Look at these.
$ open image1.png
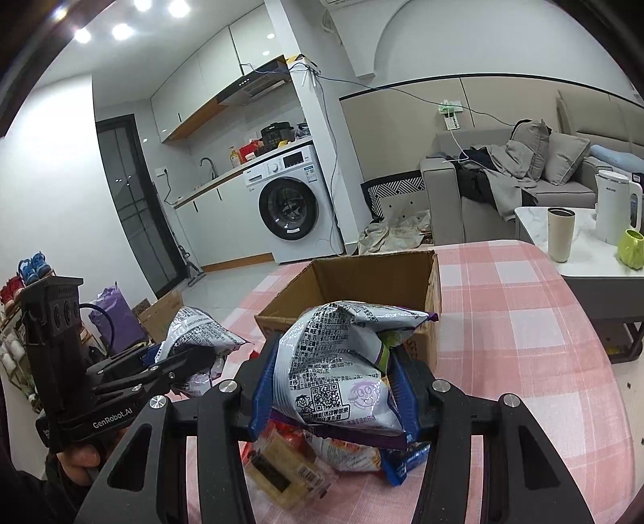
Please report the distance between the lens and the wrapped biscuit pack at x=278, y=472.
0.18 metres.
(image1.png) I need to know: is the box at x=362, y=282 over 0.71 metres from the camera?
Nope.
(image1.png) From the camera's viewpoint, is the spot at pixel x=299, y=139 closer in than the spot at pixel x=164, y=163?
Yep.
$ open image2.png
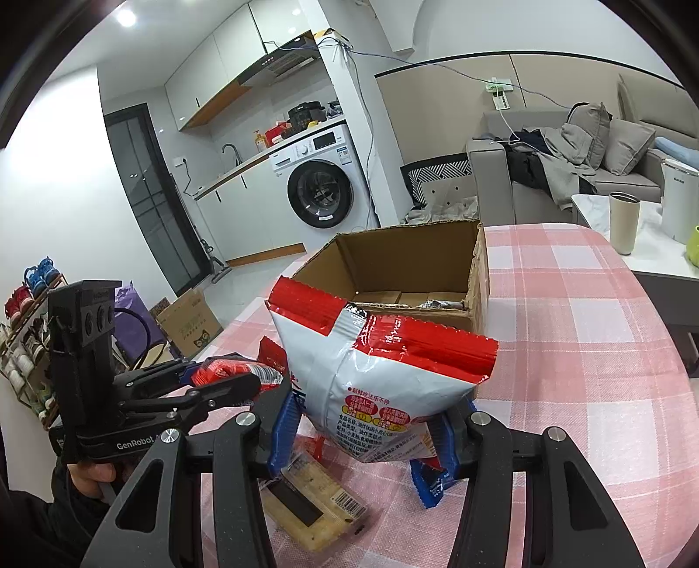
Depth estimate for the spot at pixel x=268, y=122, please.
2.36 metres.
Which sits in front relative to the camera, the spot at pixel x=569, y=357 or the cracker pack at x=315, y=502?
The cracker pack at x=315, y=502.
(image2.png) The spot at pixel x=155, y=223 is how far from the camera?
2.24 metres.
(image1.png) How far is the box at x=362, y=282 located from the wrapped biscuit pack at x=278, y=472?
0.33 metres.
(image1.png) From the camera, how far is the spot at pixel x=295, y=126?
2.26 metres.
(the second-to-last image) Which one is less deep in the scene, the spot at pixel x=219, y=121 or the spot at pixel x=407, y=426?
The spot at pixel x=407, y=426.
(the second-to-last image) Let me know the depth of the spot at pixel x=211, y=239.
2.78 metres.
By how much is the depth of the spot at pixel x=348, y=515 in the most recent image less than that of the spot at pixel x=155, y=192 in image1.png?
2.27 metres.
